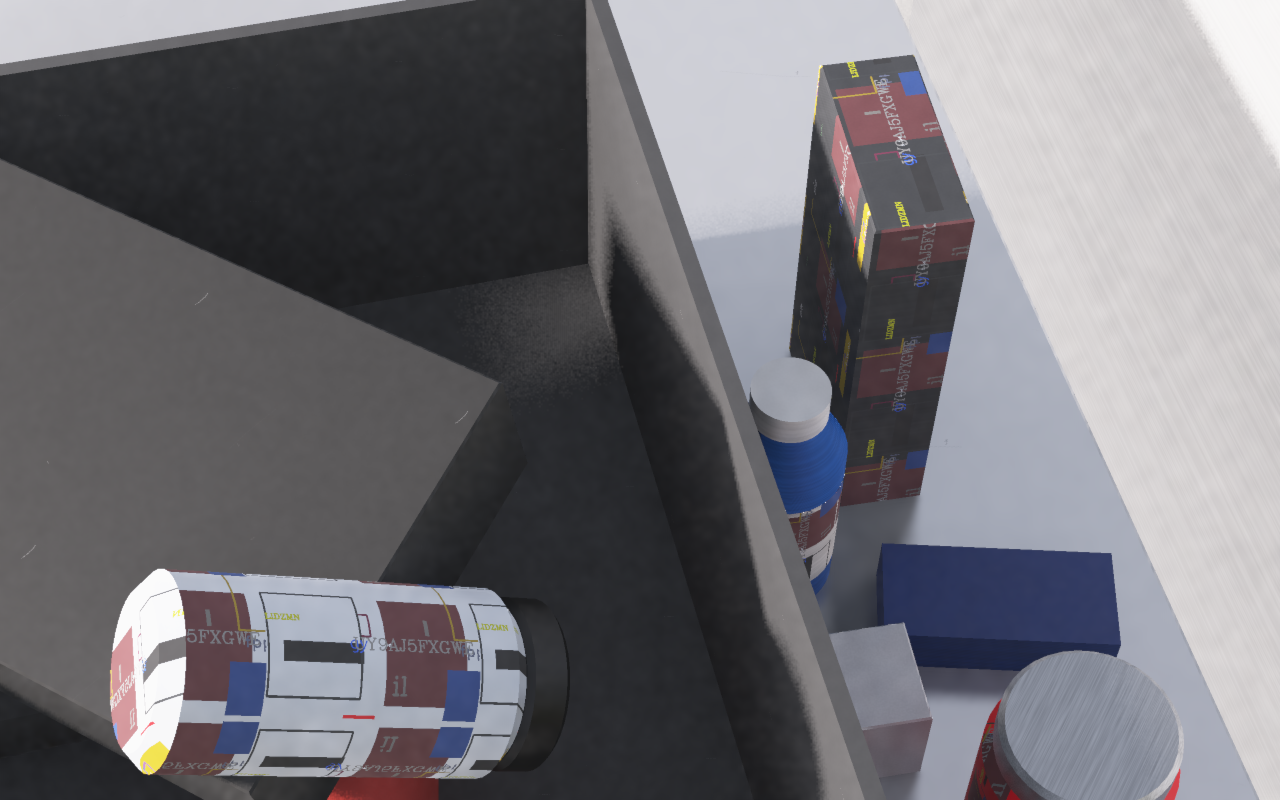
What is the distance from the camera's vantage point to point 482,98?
87.6cm

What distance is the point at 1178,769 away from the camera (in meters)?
0.68

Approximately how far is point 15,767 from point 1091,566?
42.4cm

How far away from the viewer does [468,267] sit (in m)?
0.96

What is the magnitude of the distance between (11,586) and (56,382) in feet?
0.24

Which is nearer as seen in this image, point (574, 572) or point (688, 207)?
point (574, 572)

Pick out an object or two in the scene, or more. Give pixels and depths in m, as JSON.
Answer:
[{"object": "jar", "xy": [334, 678], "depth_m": 0.635}, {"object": "box", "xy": [880, 268], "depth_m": 0.777}]

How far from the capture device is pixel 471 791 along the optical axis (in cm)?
81.3

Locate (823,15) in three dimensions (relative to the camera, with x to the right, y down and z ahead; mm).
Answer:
(92, -193, 1079)

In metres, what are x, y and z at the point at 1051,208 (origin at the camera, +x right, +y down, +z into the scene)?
(0.283, -0.132, 1.482)

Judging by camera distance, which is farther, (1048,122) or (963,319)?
(1048,122)

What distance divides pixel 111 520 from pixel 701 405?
0.21 meters

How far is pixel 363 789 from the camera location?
745 millimetres

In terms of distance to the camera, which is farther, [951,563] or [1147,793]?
[951,563]

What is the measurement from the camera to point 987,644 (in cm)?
83.6

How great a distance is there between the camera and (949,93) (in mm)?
1653

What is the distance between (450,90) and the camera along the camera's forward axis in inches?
34.19

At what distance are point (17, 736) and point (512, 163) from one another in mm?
310
